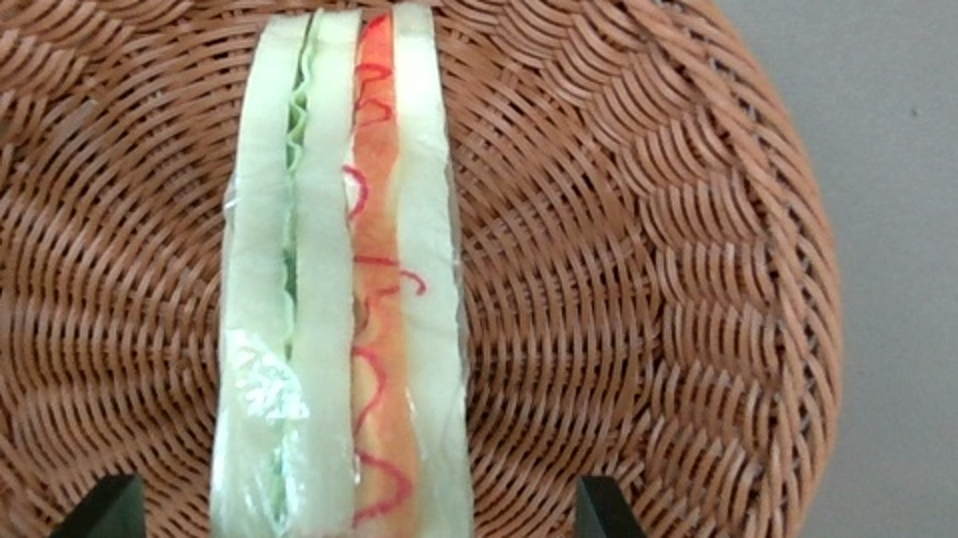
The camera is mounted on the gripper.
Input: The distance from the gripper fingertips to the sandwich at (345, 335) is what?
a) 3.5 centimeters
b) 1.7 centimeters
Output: a
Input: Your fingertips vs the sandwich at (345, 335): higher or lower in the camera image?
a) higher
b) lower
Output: b
